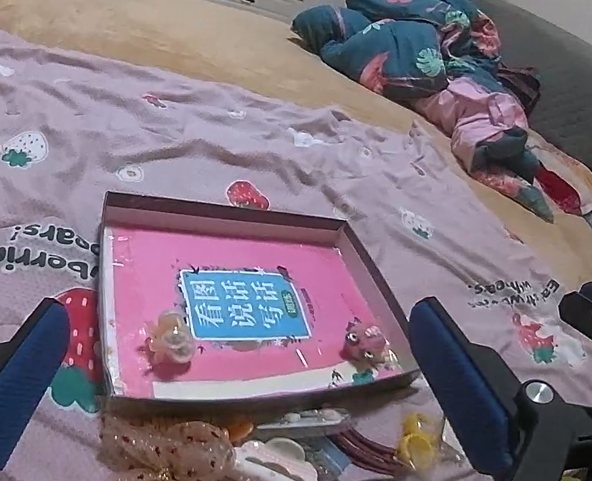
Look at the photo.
Which is at a greater distance from the camera, the spot at (x=257, y=359) or the spot at (x=504, y=30)? the spot at (x=504, y=30)
From this vantage point, how far off is the spot at (x=393, y=128)? In millimeters, please. 1075 millimetres
What distance separates the spot at (x=255, y=205) from the camera? In millimeters, please. 535 millimetres
Does the spot at (x=491, y=343) or the spot at (x=450, y=91) sit farther from the camera? the spot at (x=450, y=91)
Estimate how far from the lens the spot at (x=451, y=306) is. In millimeters, please. 544 millimetres
I want to know how far the spot at (x=450, y=91) is from the spot at (x=491, y=343). In millimeters, please. 959 millimetres
Estimate how far the spot at (x=451, y=306) lies from the spot at (x=255, y=205) in the physical scene. In millimeters, please. 302 millimetres
